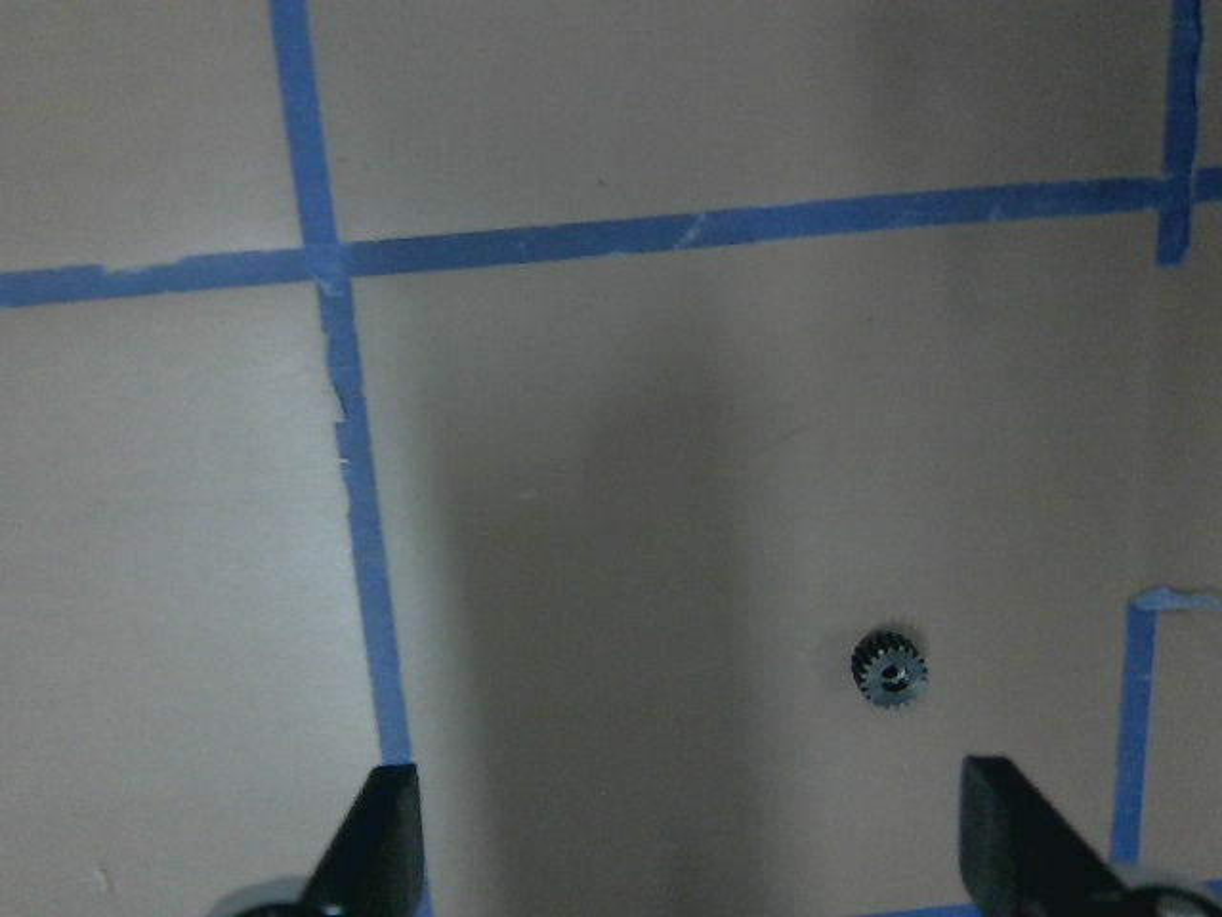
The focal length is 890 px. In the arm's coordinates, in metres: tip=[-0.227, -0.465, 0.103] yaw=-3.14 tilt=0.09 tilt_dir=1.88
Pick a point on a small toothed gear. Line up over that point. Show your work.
Small toothed gear: at (888, 667)
Where the gripper would land: (647, 570)
Error right in the image ≈ 0.076 m
Error up in the image ≈ -0.033 m
Image right, in the arm's axes = (cos(yaw), sin(yaw)) = (cos(-3.14), sin(-3.14)) = (-1.000, -0.002)
Image up, in the arm's axes = (-sin(yaw), cos(yaw)) = (0.002, -1.000)
Move = error right × image right + error up × image up = 0.076 × (-1.000, -0.002) + (-0.033) × (0.002, -1.000) = (-0.076, 0.033) m
Target = tip + move = (-0.227, -0.465) + (-0.076, 0.033) = (-0.303, -0.432) m
Length of the move = √((-0.076)² + 0.033²) = 0.083 m
Lined up before the move (within 0.02 m)? 0.083 ≥ 0.02, so no
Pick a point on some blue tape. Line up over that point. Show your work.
Blue tape: at (1190, 75)
Where the gripper would land: (647, 570)
Error right in the image ≈ 0.153 m
Error up in the image ≈ 0.142 m
Image right, in the arm's axes = (cos(yaw), sin(yaw)) = (cos(-3.14), sin(-3.14)) = (-1.000, -0.002)
Image up, in the arm's axes = (-sin(yaw), cos(yaw)) = (0.002, -1.000)
Move = error right × image right + error up × image up = 0.153 × (-1.000, -0.002) + 0.142 × (0.002, -1.000) = (-0.153, -0.142) m
Target = tip + move = (-0.227, -0.465) + (-0.153, -0.142) = (-0.380, -0.607) m
Length of the move = √((-0.153)² + (-0.142)²) = 0.209 m
Lined up before the move (within 0.02 m)? 0.209 ≥ 0.02, so no
